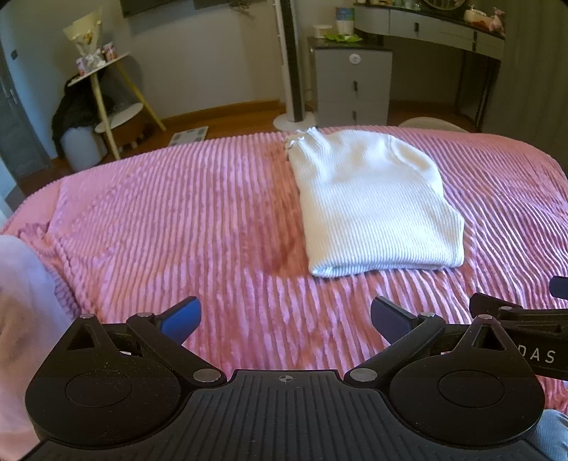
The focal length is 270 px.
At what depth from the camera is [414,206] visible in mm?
306

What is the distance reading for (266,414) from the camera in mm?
49

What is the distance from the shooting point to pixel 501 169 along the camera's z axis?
400 millimetres

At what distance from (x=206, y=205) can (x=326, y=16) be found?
4.883ft

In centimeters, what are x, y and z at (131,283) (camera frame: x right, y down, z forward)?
(-21.8, 7.1, 33.1)

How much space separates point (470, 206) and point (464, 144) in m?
0.202

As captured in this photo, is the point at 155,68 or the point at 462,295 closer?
the point at 462,295

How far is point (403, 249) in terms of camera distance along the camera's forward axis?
10.89 inches

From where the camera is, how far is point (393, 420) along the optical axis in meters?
0.044

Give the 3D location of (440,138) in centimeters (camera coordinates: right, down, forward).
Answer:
(33.7, -20.7, 47.9)

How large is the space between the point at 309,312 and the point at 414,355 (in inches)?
8.68

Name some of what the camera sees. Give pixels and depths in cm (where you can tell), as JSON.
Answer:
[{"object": "pink ribbed bedspread", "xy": [178, 227], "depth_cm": 39.1}, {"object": "pale pink cloth", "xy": [18, 319]}, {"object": "white ribbed sweater", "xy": [373, 202], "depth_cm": 31.7}]

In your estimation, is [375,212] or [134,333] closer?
[134,333]

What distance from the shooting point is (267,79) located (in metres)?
1.593

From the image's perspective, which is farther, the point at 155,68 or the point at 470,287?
the point at 155,68

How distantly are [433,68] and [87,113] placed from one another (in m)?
2.425

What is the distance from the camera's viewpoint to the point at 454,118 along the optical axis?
154.2 centimetres

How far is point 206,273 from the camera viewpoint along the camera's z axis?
1.079 feet
